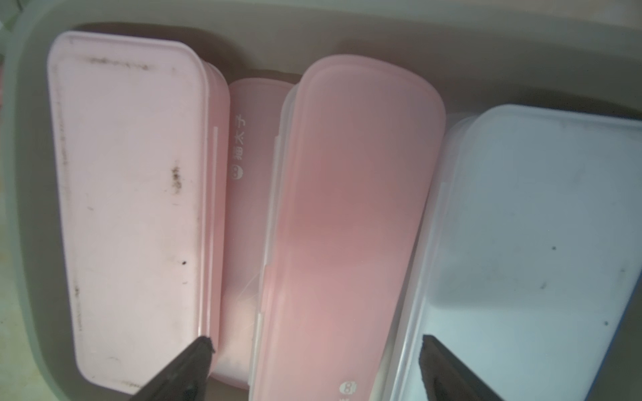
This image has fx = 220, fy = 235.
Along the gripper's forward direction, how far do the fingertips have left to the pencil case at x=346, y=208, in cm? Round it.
Approx. 4 centimetres.
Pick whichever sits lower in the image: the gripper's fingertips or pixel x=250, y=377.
Pixel x=250, y=377.
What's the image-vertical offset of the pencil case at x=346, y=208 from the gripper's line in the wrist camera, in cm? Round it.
4 centimetres up.
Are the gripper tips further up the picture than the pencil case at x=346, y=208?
No.
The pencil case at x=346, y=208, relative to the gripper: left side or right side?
Right.
